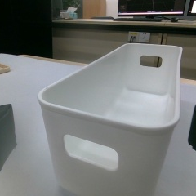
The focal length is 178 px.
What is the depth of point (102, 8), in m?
4.353
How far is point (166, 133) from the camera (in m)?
0.097
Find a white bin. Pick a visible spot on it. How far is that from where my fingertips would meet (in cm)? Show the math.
Where the fingertips would meet: at (99, 107), depth ≈ 11.2 cm
White bin: at (125, 110), depth ≈ 30.2 cm
Forward = object depth - fingertip depth = 30.2 - 11.2 = 19.0 cm
Right of the fingertips ≈ 5.9 cm
Down from the fingertips ≈ 1.6 cm
Distance = √(forward² + right² + down²) = √(19.0² + 5.9² + 1.6²) = 20.0 cm
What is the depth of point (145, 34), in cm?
139.0
